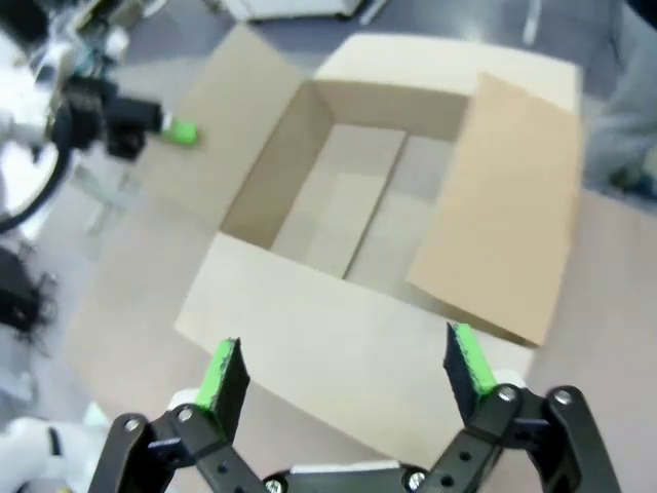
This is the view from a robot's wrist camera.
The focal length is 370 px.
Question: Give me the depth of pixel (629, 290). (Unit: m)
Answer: Approximately 0.321 meters.

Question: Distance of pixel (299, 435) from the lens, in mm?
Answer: I'd say 392 millimeters.

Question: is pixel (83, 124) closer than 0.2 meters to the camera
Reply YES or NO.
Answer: NO

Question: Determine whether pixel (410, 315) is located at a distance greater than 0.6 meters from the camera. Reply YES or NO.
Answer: NO

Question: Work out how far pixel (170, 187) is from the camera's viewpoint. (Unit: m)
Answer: About 0.378 meters.

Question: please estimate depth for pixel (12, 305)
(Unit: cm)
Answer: Approximately 173.1 centimeters.

